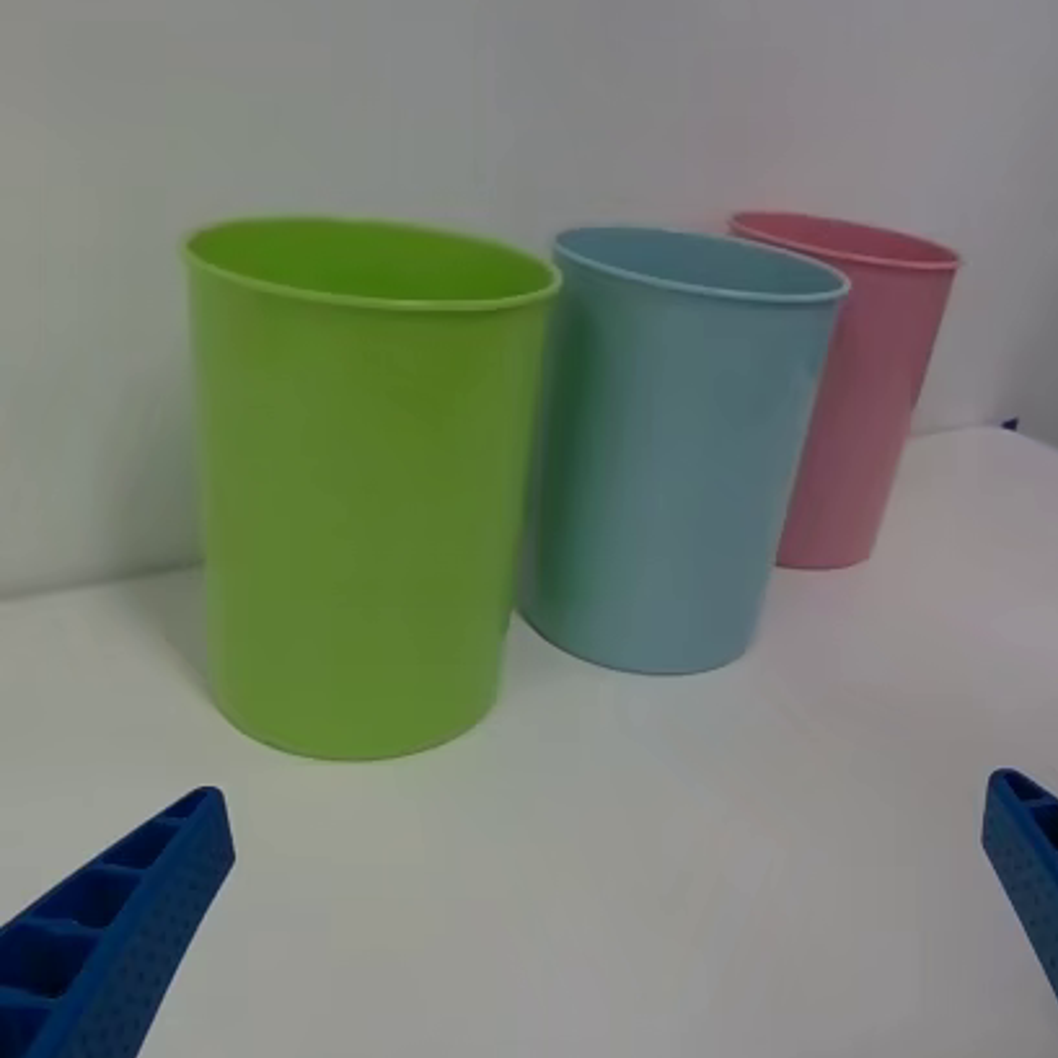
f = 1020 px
* **est. distance the pink bin @ (852, 389) to the light blue bin @ (679, 451):** 17.7cm.
* **the lime green bin @ (360, 492) measured width:** 13.6cm.
* **est. length of the lime green bin @ (360, 492):** 25.7cm.
* **depth order the lime green bin @ (360, 492) vs the pink bin @ (852, 389) - farther:** The pink bin.
